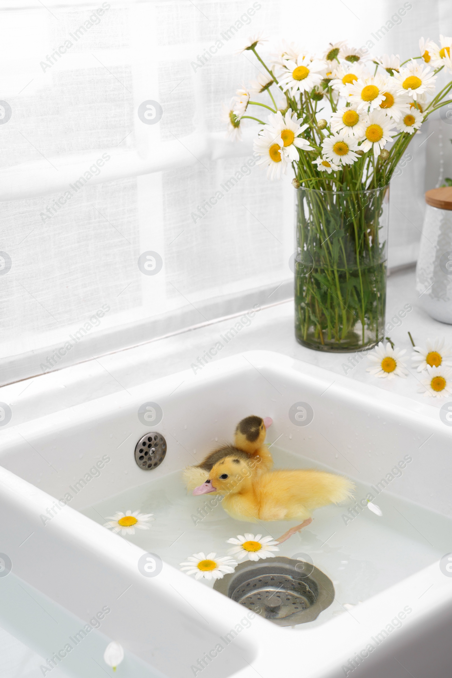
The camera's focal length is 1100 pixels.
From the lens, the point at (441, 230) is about 1.4m away.
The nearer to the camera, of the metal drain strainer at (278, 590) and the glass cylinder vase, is the metal drain strainer.
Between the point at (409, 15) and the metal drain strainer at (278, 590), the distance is 0.8m.
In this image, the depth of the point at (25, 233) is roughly 1.2m.
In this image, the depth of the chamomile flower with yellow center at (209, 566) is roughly 1.1m.
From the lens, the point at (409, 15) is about 1.5m away.
